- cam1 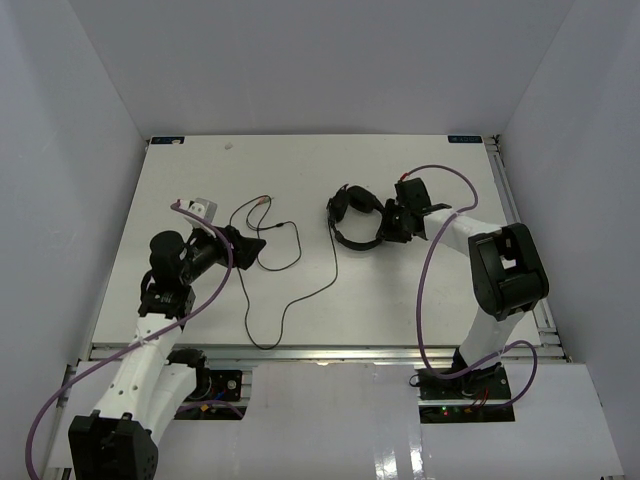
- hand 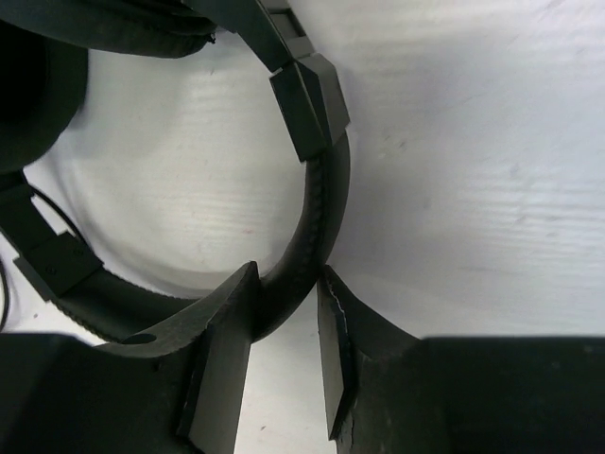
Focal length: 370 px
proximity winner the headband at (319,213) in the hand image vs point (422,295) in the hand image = the headband at (319,213) in the hand image
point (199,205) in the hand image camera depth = 17.3 centimeters
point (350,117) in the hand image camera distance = 13.7 centimeters
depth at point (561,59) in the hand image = 11.1 centimeters
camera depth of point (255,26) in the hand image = 10.5 centimeters
